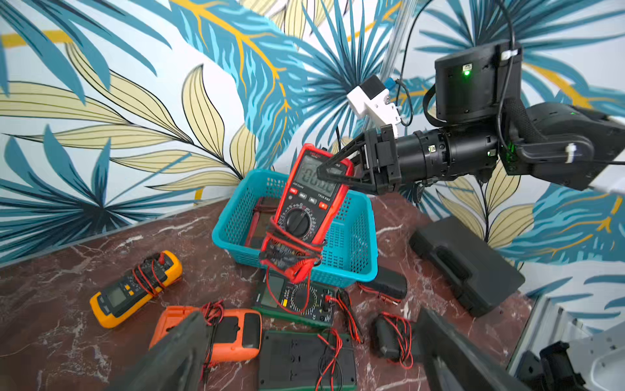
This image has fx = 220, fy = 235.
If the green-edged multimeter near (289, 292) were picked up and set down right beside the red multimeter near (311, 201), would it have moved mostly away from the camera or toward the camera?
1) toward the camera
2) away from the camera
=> 1
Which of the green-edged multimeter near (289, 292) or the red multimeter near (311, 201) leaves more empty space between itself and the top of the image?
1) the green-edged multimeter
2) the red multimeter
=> 1
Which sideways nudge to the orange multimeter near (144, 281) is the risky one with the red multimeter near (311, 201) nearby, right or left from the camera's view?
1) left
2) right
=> 2
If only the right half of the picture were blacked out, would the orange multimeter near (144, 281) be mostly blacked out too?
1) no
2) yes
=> 1
